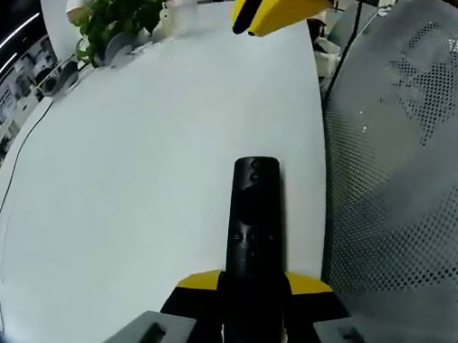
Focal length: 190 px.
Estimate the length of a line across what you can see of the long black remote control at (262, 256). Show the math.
Actual span: about 3.7 cm
Edge pixels: (226, 256), (283, 257)
Span in the image = sqrt((283 - 226)^2 + (257 - 256)^2) = 57 px
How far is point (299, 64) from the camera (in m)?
0.283
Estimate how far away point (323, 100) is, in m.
0.232
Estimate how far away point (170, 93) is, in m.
0.241
